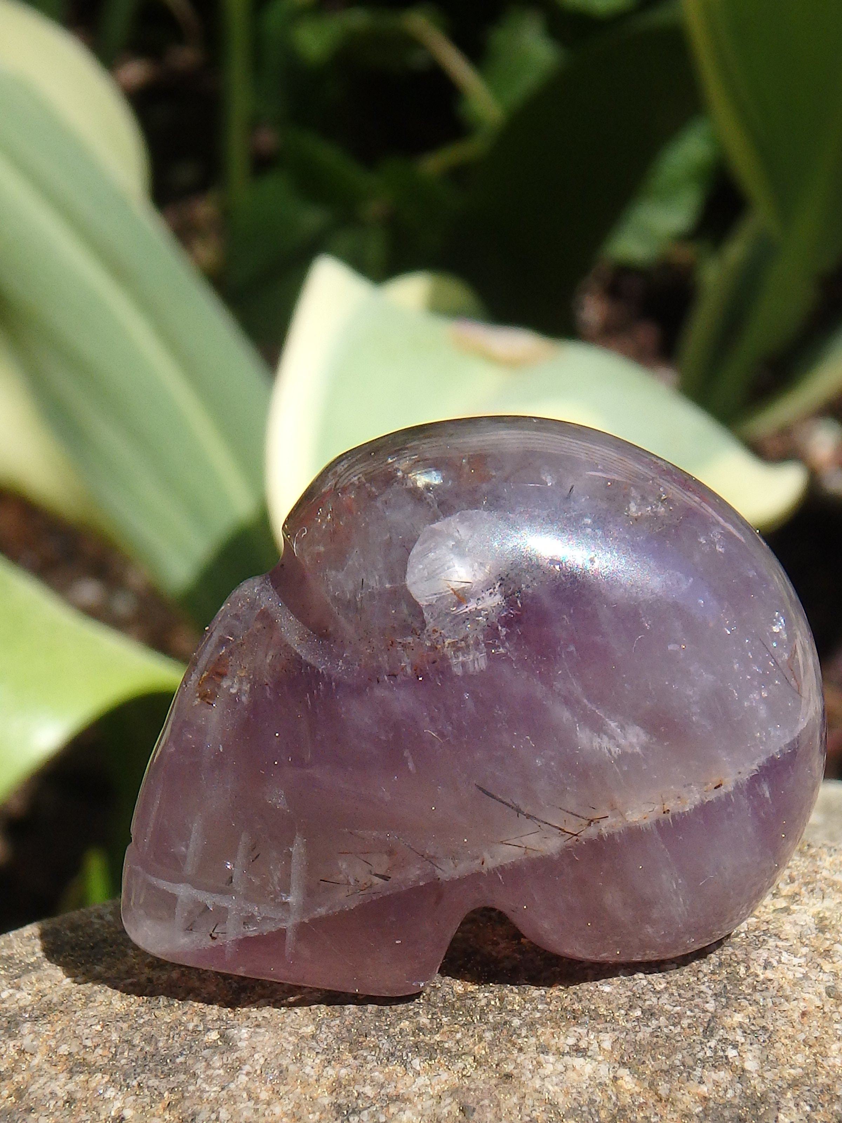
Euclidean distance the broad pale green leaf at pixel x=478, y=375 to the polished crystal skull at pixel x=482, y=721 - 58 millimetres
Euclidean distance pixel x=289, y=656 to the plant stem at pixel x=455, y=66 - 143 millimetres
Euclidean distance pixel x=293, y=473 to pixel x=328, y=501 - 36 millimetres
the plant stem at pixel x=455, y=66 range from camera - 235 millimetres
depth of the broad pale green leaf at pixel x=478, y=375 - 163 millimetres
